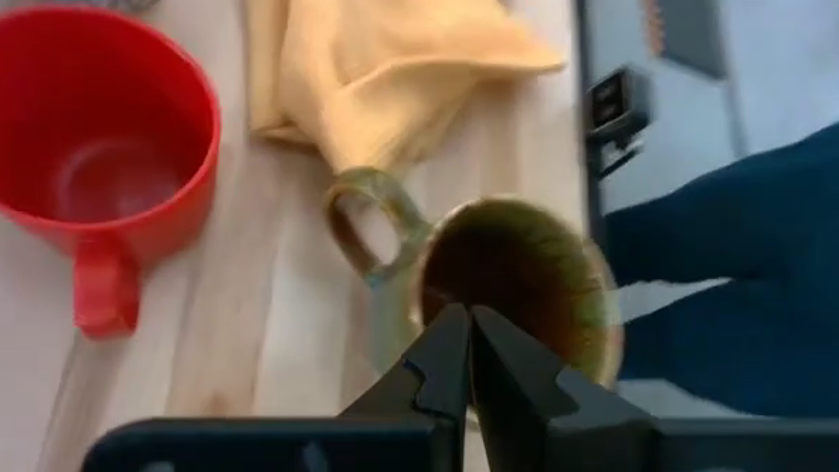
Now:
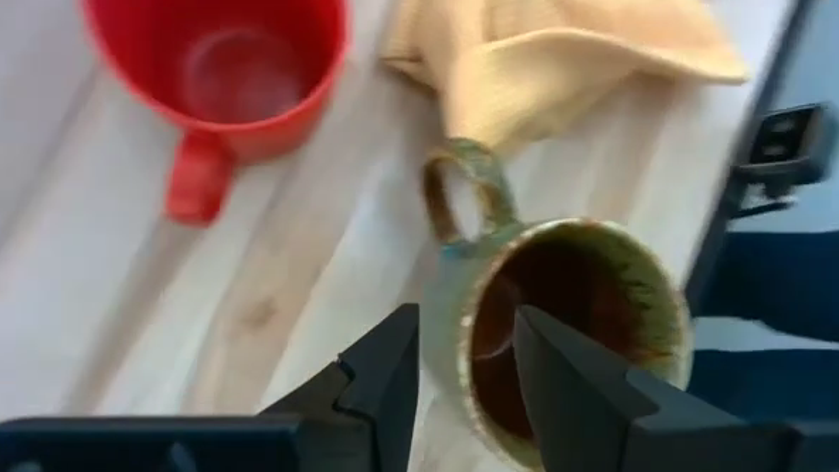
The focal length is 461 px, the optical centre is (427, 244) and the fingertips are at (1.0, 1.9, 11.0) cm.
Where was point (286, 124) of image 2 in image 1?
[181, 203]
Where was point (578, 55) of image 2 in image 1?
[426, 79]
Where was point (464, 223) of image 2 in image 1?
[380, 252]
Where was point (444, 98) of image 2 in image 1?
[324, 145]
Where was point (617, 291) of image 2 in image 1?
[533, 251]
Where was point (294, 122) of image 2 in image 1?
[188, 202]
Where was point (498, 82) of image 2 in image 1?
[366, 118]
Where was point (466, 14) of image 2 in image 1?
[319, 68]
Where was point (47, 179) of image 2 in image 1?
out of view
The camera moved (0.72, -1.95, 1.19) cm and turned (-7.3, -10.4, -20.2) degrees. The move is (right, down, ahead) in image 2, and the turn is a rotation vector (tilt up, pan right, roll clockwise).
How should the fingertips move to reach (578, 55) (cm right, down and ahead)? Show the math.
In image 1: (426, 79)
Lens distortion: small
Without the rotation = (426, 79) rotated by (7.3, 10.4, 20.2) degrees = (585, 31)
Disparity in y = 31 - 55 = -24 px
Pixels from centre = 31 - 244 = -213 px
Depth = (focal length * move down - pixels from centre * move ahead) / disparity = (461 * (-1.95) - (-213) * 1.19) / (-24) = (-898.95 - (-253.47)) / (-24) = -645.48 / (-24) = 26.9 cm
Right of the camera = (x - centre x) * depth / focal length = (578 - 427) * 26.9 / 461 = 8.8 cm
Down from the camera = (y - centre y) * depth / focal length = (55 - 244) * 26.9 / 461 = -11.0 cm
From the fingertips = (right, down, depth) - fingertips = (8.8, -11.0, 26.9) - (1.0, 1.9, 11.0) = (7.8, -12.9, 15.9) cm
Between the fingers? no
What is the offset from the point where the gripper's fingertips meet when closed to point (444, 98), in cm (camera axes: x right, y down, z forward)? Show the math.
In image 1: (324, 145)
Lens distortion: small
Without the rotation = (324, 145) rotated by (7.3, 10.4, 20.2) degrees = (457, 69)
Disparity in y = 69 - 98 = -29 px
Pixels from centre = 69 - 244 = -175 px
Depth = (focal length * move down - pixels from centre * move ahead) / disparity = (461 * (-1.95) - (-175) * 1.19) / (-29) = (-898.95 - (-208.25)) / (-29) = -690.7 / (-29) = 23.8 cm
Right of the camera = (x - centre x) * depth / focal length = (444 - 427) * 23.8 / 461 = 0.9 cm
Down from the camera = (y - centre y) * depth / focal length = (98 - 244) * 23.8 / 461 = -7.5 cm
From the fingertips = (right, down, depth) - fingertips = (0.9, -7.5, 23.8) - (1.0, 1.9, 11.0) = (-0.1, -9.4, 12.8) cm
Between the fingers? no
